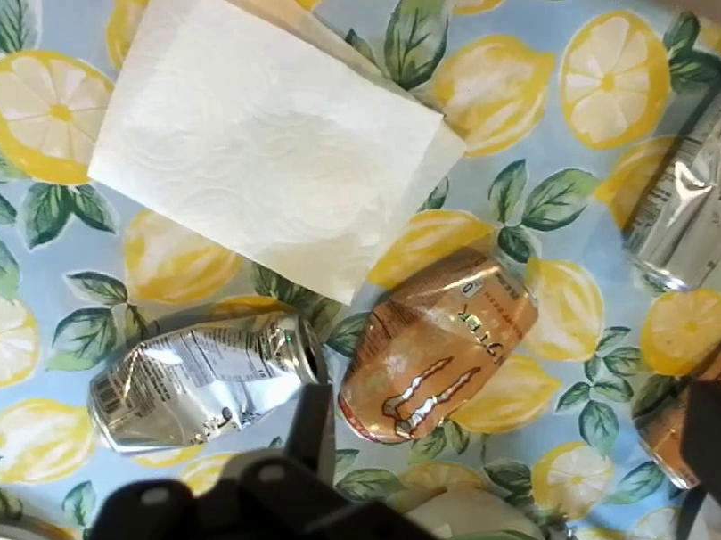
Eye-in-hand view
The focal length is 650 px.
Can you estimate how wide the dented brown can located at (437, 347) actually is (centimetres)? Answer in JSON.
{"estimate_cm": 8.9}
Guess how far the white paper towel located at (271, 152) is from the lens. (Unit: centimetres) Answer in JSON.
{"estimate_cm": 40.5}
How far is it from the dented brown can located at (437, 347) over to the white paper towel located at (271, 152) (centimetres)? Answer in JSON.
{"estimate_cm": 16.1}
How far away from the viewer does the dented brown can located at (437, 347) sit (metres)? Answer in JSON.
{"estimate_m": 0.423}
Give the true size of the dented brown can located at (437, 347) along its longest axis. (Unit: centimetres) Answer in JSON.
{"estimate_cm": 14.3}
